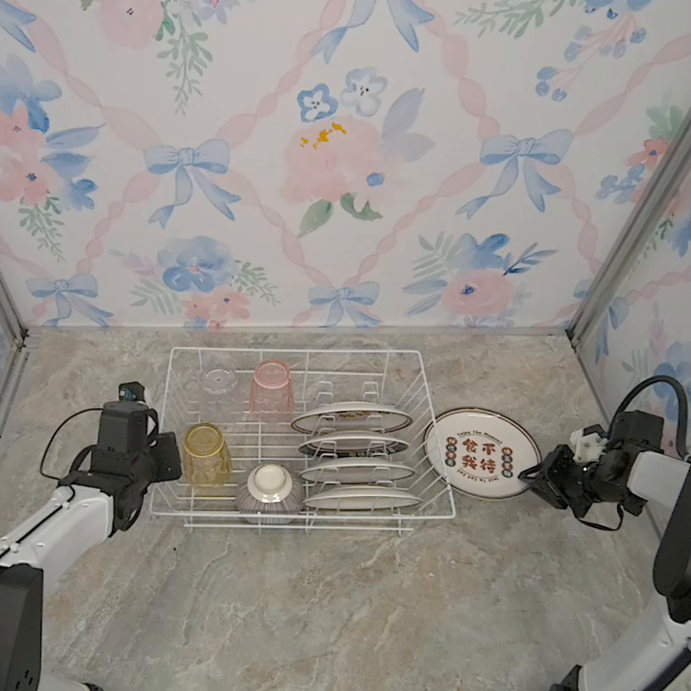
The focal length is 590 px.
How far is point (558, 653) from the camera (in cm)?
83.4
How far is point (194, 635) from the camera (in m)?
0.847
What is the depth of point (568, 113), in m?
0.919
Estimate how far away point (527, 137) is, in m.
0.955
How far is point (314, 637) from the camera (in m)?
0.847
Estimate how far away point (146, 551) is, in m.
0.928
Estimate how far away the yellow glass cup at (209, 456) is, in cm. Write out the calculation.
Physical span ≈ 10.3 cm
Opposite edges: (209, 424), (209, 489)
Apparent span = 489 - 424 = 65 px
Distance = focal length × physical span / apparent span = 590 × 10.3 / 65 = 93.5 cm
